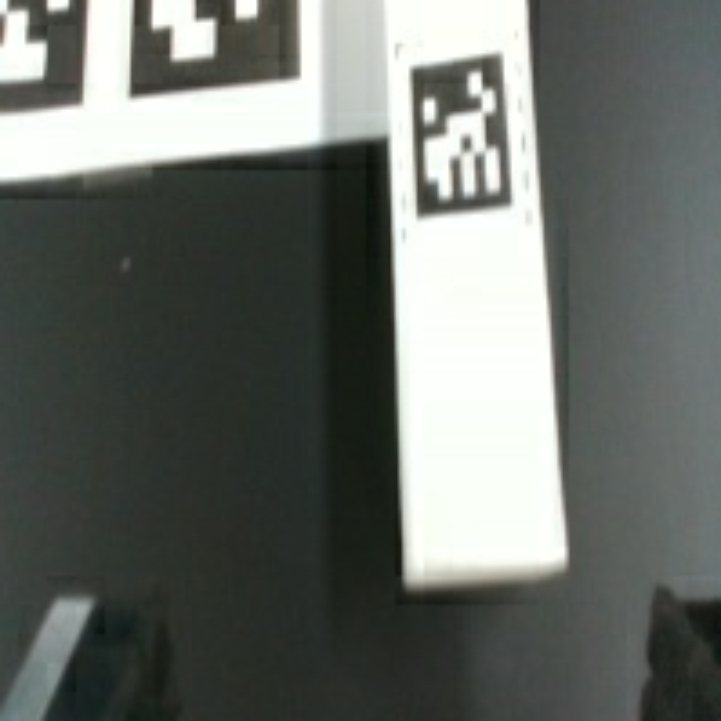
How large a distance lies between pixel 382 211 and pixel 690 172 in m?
0.080

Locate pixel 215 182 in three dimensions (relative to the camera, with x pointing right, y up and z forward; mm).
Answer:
(-39, 27, 156)

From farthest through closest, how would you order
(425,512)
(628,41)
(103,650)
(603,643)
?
(628,41) > (603,643) > (425,512) > (103,650)

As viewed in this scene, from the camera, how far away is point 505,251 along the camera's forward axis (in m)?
0.116

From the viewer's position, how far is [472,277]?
0.380ft

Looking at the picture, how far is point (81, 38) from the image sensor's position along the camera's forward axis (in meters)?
0.165

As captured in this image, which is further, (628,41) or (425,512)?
(628,41)

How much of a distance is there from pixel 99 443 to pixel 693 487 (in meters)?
0.146

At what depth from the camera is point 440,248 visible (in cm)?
11.7

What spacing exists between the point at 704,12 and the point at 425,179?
9.1 centimetres

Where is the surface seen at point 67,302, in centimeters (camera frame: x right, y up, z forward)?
(-7.8, 0.9, 15.4)

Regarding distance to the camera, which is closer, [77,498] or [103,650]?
[103,650]

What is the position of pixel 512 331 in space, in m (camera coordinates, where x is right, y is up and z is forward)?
(0.030, 0.003, 0.114)

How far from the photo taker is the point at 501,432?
111 mm

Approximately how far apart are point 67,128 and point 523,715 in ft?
0.484

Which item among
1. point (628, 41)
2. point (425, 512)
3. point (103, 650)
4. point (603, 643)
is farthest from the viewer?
point (628, 41)

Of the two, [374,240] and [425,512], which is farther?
[374,240]

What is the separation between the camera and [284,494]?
0.143m

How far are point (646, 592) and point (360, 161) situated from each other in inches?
3.63

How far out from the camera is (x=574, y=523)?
0.136m

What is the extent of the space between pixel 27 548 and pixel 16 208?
0.174 feet

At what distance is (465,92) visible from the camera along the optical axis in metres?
0.122

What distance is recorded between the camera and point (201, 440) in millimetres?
146
